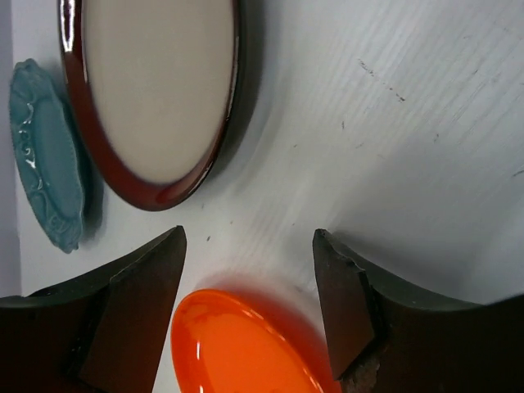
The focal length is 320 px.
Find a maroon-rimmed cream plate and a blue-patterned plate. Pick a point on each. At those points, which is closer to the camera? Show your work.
Maroon-rimmed cream plate: pixel (148, 196), depth ≈ 21.9 cm
Blue-patterned plate: pixel (47, 153), depth ≈ 37.1 cm
Comparison: 21.9 < 37.1
Closer to the camera: maroon-rimmed cream plate
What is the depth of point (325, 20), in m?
0.132
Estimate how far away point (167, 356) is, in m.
0.290
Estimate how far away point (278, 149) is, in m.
0.162
